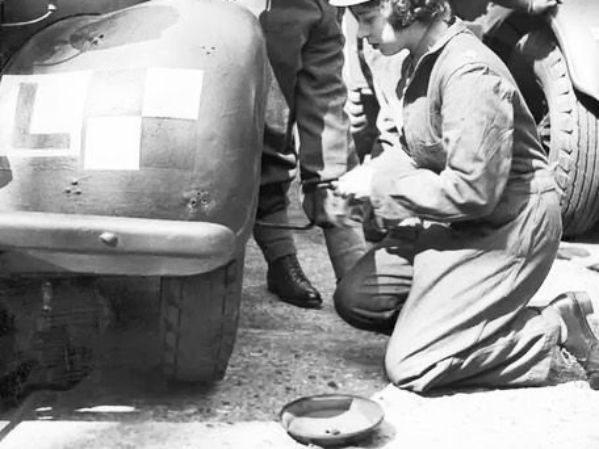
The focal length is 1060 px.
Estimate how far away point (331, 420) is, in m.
2.73
